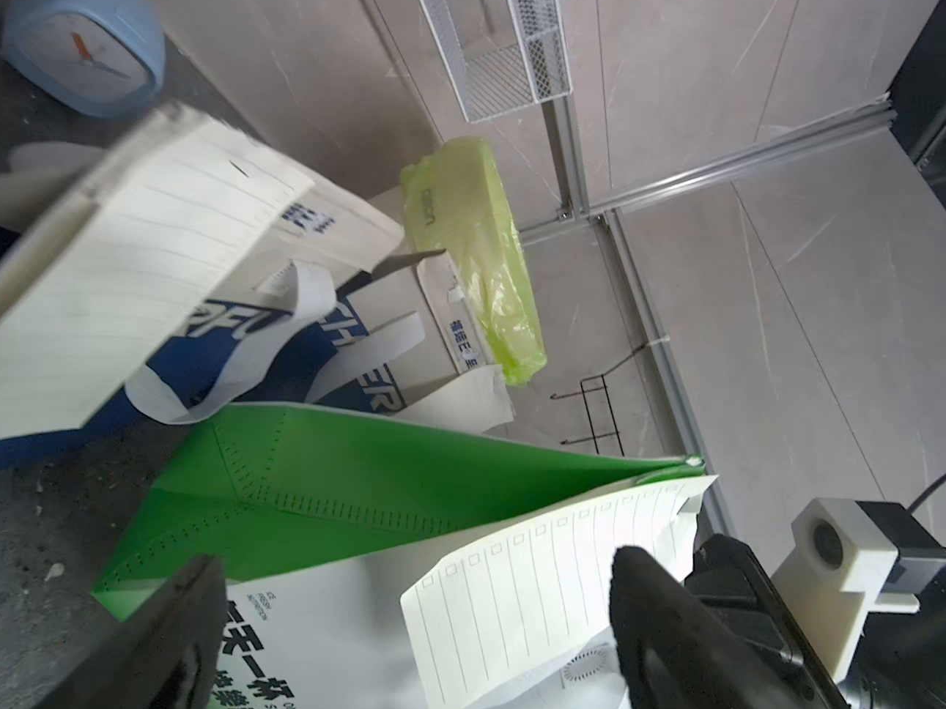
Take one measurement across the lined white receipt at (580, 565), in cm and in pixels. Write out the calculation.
Actual size ≈ 12.7 cm
Opposite edges: (415, 655), (680, 512)
Apparent size = √((680 - 415)² + (655 - 512)²) = 301 px
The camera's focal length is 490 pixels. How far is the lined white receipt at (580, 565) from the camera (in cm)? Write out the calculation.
Distance from the camera = focal length × actual size / apparent size = 490 × 12.7 / 301 = 20.7 cm
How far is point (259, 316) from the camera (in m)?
0.267
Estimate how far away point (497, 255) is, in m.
0.493
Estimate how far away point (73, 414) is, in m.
0.194
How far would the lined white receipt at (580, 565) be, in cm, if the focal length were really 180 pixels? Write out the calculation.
Distance from the camera = focal length × actual size / apparent size = 180 × 12.7 / 301 = 7.6 cm
